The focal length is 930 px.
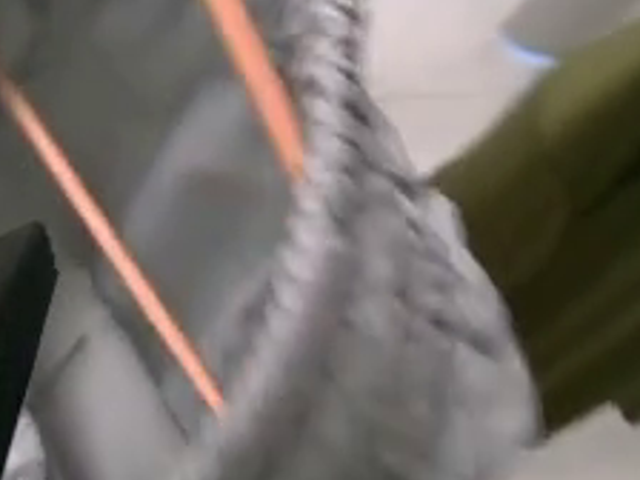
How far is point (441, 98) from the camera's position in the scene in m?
1.48

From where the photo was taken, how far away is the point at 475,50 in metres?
1.56

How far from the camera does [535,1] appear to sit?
4.942 ft

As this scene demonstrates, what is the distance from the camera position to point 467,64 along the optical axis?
1.54 m
